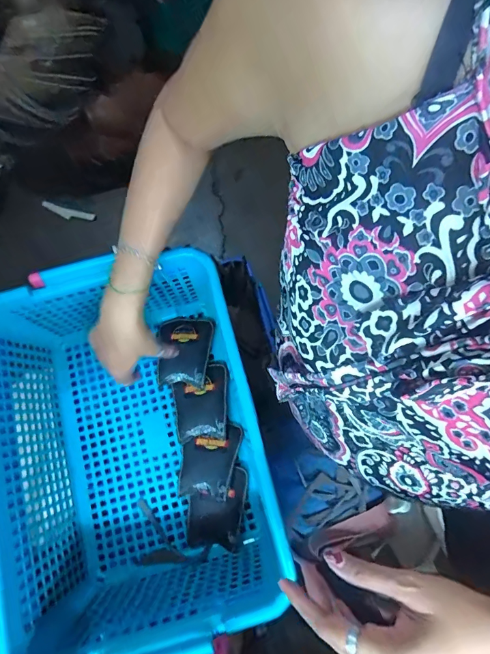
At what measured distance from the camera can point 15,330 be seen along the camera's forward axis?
0.533 metres

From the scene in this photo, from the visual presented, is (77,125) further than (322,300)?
Yes

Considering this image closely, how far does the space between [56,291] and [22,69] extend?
81.5cm

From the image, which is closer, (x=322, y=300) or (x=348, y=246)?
(x=348, y=246)

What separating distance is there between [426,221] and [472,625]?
0.851 feet

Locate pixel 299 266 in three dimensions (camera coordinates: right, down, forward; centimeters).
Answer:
(3.8, -4.2, 26.6)

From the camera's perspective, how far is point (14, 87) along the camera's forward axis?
0.967 meters

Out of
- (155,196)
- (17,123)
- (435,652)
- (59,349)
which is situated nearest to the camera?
(435,652)

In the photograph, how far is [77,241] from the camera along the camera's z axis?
4.123ft

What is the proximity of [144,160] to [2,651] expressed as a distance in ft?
1.713

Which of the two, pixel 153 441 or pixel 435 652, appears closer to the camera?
pixel 435 652

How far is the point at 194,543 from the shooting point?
1.803ft

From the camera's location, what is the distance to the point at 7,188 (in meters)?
1.202

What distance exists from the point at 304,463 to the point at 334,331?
1.030ft

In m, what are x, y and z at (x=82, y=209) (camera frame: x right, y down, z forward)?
(-0.539, -0.389, 1.271)

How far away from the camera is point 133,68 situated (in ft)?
3.601

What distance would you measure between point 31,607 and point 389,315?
50.4 cm

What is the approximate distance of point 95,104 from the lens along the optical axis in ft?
3.583

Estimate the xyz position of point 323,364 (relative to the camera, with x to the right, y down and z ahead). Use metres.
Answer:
(0.054, 0.026, 0.267)

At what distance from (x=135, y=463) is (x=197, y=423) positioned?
0.122 meters

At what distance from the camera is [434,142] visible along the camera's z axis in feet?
0.522

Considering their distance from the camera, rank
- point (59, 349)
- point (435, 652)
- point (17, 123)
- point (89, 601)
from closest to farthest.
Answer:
1. point (435, 652)
2. point (89, 601)
3. point (59, 349)
4. point (17, 123)

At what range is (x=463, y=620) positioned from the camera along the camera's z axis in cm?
24.9
